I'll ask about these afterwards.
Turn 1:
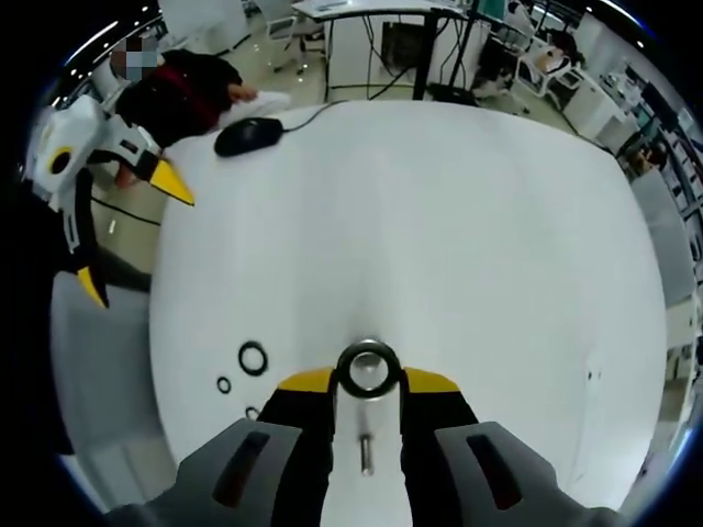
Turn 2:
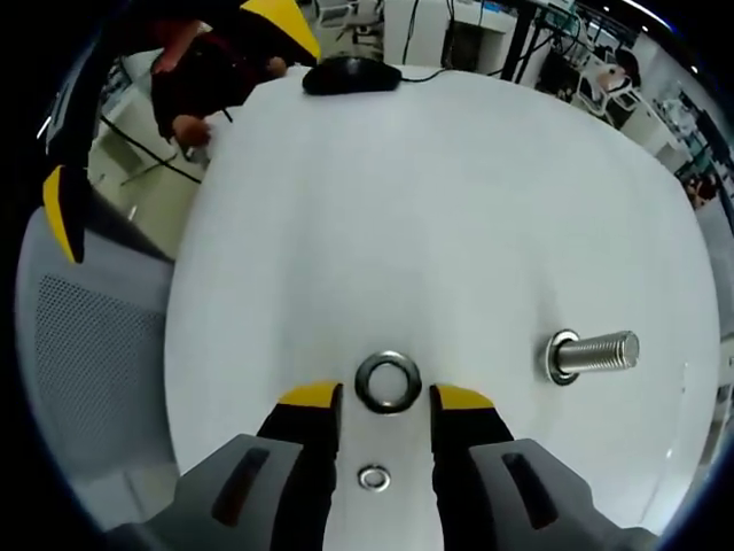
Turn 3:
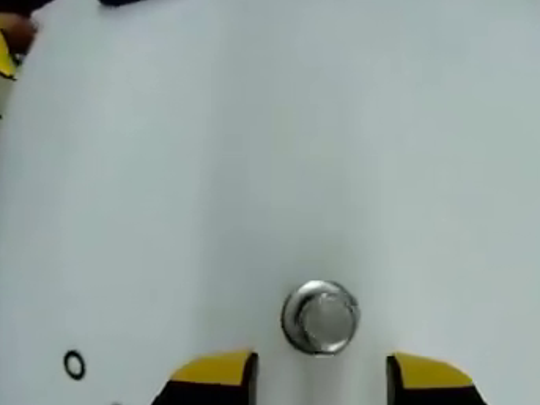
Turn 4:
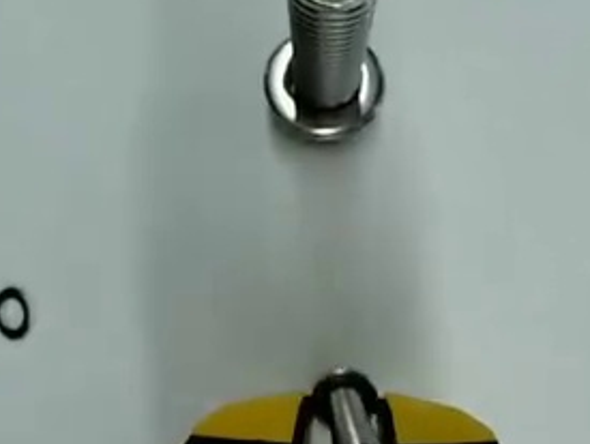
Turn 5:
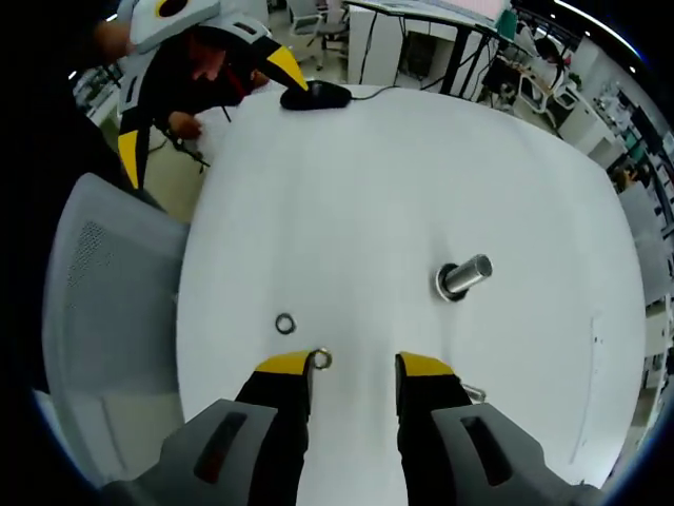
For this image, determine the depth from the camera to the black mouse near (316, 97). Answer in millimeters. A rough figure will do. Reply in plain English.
The black mouse near (316, 97) sits about 262 mm away.

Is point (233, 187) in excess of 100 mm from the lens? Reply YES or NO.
YES

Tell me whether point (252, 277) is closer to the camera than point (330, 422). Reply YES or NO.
NO

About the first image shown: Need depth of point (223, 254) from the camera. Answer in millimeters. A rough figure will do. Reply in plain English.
228 mm, roughly.

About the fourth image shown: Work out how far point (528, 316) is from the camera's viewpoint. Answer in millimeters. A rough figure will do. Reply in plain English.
Roughly 133 mm from the viewpoint.

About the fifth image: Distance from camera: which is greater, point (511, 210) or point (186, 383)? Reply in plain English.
That would be point (511, 210).

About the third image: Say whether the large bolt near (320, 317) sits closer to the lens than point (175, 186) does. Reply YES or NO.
YES

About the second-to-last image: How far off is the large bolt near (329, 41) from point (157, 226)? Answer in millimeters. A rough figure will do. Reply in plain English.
roughly 82 mm

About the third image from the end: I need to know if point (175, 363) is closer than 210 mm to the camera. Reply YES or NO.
YES

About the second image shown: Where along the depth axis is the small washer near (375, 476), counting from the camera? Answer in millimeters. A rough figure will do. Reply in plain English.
105 mm from the camera.

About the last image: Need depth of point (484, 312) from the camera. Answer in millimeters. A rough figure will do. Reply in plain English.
186 mm.

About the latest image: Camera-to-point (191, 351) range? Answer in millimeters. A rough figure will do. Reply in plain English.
171 mm or so.

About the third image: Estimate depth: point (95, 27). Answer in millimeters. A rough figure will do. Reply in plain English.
Around 250 mm.

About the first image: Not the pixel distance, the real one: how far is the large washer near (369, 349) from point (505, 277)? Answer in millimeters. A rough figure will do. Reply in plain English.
About 185 mm apart.

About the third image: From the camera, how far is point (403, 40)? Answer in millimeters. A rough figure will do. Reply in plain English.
211 mm, roughly.

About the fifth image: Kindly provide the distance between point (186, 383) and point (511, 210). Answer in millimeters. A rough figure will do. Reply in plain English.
About 428 mm.

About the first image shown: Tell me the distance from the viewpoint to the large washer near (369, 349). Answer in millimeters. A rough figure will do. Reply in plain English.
I'd estimate 127 mm.

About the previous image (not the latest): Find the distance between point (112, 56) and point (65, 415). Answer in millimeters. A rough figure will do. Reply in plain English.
That's roughly 129 mm.

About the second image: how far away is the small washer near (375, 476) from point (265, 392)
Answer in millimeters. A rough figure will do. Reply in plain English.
Best guess: 80 mm.

